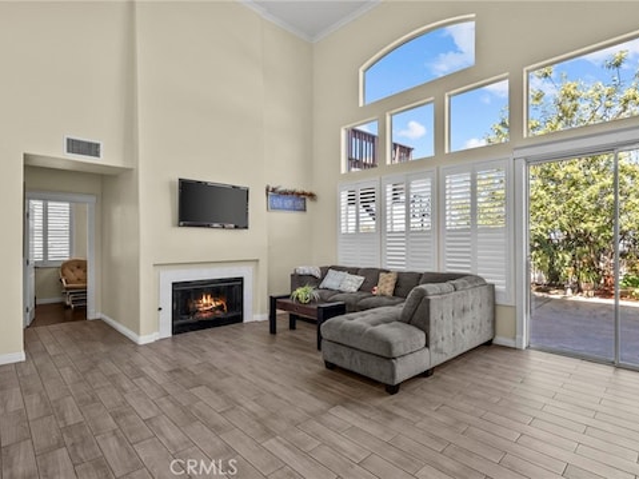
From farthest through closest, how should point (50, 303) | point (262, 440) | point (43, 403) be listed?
1. point (50, 303)
2. point (43, 403)
3. point (262, 440)

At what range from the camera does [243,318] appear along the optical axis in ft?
18.9

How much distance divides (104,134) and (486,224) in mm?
4839

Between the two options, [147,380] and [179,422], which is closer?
[179,422]

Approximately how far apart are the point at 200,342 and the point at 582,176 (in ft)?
16.1

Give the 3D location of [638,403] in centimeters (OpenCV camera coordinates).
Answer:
(252, 129, 276)

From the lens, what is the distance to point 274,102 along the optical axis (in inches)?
249

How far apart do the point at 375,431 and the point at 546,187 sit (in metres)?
3.45

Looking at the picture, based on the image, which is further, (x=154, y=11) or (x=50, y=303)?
(x=50, y=303)

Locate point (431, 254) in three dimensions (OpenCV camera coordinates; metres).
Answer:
(1.57, 0.20, 5.01)

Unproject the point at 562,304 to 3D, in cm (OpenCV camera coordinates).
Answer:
(295, 79, 429)

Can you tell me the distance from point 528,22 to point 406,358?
4039mm

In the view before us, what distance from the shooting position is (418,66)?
17.6ft

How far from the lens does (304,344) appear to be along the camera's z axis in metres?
4.47

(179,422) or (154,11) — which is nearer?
(179,422)

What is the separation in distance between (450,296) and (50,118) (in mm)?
4783

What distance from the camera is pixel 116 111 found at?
15.6 ft

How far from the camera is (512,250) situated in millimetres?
4212

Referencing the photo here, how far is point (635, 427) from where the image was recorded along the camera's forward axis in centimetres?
241

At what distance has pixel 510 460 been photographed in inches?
81.9

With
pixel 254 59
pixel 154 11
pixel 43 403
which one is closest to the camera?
pixel 43 403

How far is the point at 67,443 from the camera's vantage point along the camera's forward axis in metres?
2.43

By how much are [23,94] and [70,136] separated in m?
0.56
